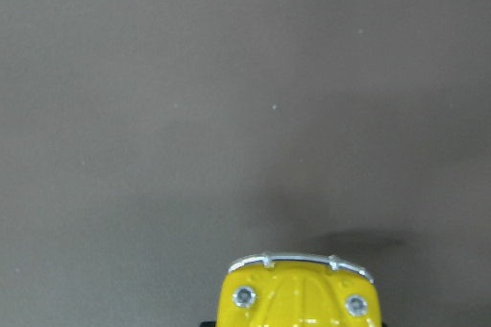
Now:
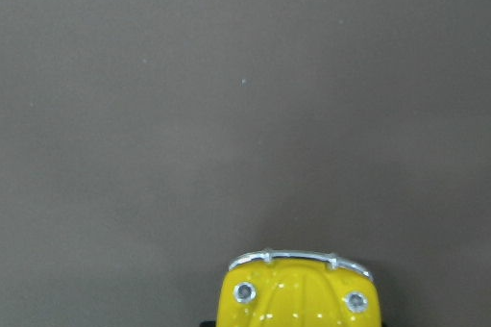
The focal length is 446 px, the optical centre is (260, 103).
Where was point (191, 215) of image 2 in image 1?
[250, 232]
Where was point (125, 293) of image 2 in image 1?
[206, 303]
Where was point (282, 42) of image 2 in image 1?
[304, 63]
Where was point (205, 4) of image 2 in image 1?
[221, 40]
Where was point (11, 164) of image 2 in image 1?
[79, 216]
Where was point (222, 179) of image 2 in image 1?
[272, 197]
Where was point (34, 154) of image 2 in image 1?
[97, 204]
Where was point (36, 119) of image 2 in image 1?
[90, 174]
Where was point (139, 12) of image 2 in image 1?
[160, 60]
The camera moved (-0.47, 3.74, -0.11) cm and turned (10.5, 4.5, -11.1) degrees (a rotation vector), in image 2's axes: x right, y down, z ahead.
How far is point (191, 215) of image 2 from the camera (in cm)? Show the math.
Match in image 1: (250, 232)
Lens distortion: small
With the camera's turn undone = (250, 232) rotated by (-10.5, -4.5, 11.1) degrees = (178, 319)
Shift in y = 319 - 215 = 104 px
Pixels from centre = 319 - 103 = 216 px
Depth = (focal length · move down - pixels from centre · move ahead) / shift = (446 · 3.74 - 216 · (-0.11)) / 104 = (1668.04 - (-23.76)) / 104 = 1691.8 / 104 = 16.3 cm
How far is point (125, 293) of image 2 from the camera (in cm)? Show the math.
Match in image 1: (206, 303)
Lens distortion: small
With the camera's turn undone = (206, 303) rotated by (-10.5, -4.5, 11.1) degrees = (111, 395)
Shift in y = 395 - 293 = 102 px
Pixels from centre = 395 - 103 = 292 px
Depth = (focal length · move down - pixels from centre · move ahead) / shift = (446 · 3.74 - 292 · (-0.11)) / 102 = (1668.04 - (-32.12)) / 102 = 1700.16 / 102 = 16.7 cm
